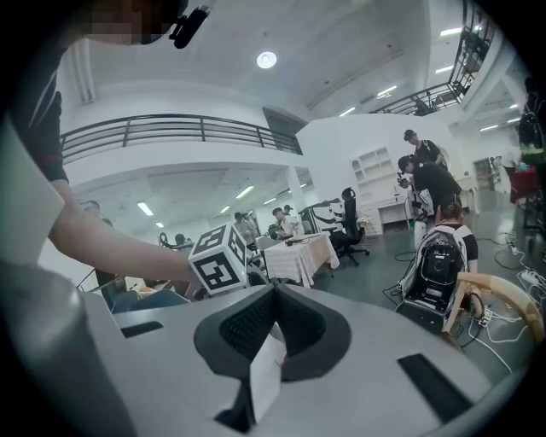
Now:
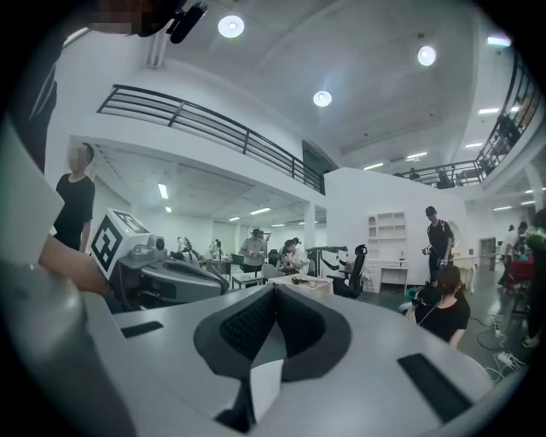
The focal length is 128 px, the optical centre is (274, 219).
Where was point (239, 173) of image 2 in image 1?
[205, 161]
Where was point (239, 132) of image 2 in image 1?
[193, 123]
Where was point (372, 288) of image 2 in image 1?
[374, 230]
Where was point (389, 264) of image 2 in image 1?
[385, 202]
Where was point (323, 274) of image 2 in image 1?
[319, 230]
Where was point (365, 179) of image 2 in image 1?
[338, 125]
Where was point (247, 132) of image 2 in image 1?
[201, 119]
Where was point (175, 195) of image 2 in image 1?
[158, 208]
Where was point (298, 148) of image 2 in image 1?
[260, 117]
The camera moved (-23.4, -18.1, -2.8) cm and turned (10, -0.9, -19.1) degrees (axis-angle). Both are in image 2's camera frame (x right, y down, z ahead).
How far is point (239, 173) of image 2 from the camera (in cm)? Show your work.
In image 1: (205, 161)
Lens distortion: too large to triangulate
Estimated depth ~ 247.7 cm
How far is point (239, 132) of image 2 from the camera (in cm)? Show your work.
In image 1: (193, 123)
Lens distortion: too large to triangulate
Estimated depth ~ 265.1 cm
